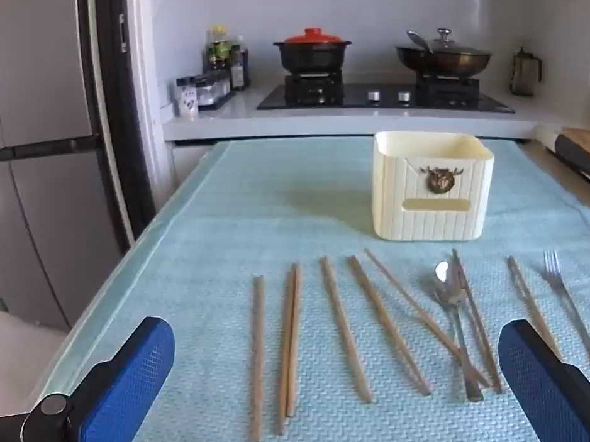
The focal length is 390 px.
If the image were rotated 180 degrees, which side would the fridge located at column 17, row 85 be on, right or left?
right

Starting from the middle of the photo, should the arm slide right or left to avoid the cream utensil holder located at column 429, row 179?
left

